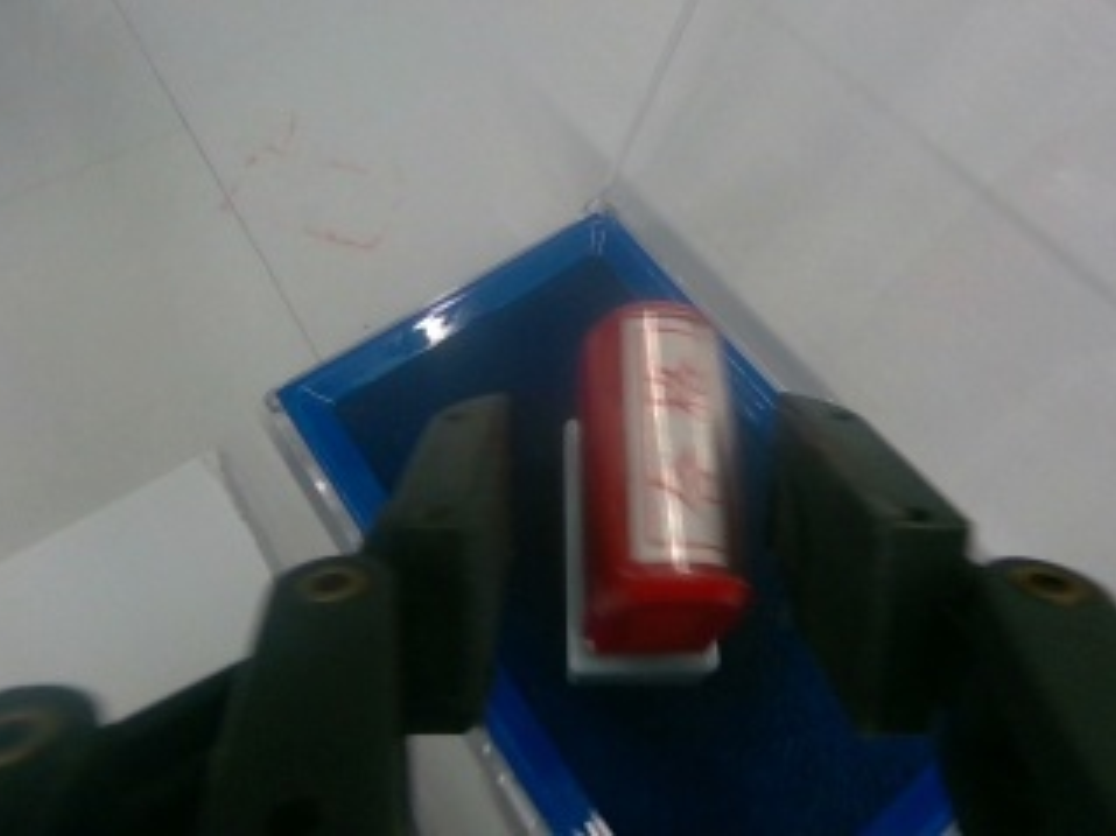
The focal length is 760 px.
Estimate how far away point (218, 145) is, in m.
0.20
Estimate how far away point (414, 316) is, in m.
0.16
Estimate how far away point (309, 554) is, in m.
0.15
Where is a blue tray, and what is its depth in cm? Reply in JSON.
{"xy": [729, 757], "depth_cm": 12.6}
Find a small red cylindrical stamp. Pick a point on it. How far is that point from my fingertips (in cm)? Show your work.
Where the fingertips would meet: at (632, 459), depth ≈ 11.2 cm
Small red cylindrical stamp: at (669, 589), depth ≈ 10.5 cm
Forward = object depth − fingertip depth = 10.5 − 11.2 = -0.7 cm
Right of the fingertips ≈ 0.5 cm
Down from the fingertips ≈ 1.8 cm
Distance = √(forward² + right² + down²) = √((-0.7)² + 0.5² + 1.8²) = 2.0 cm
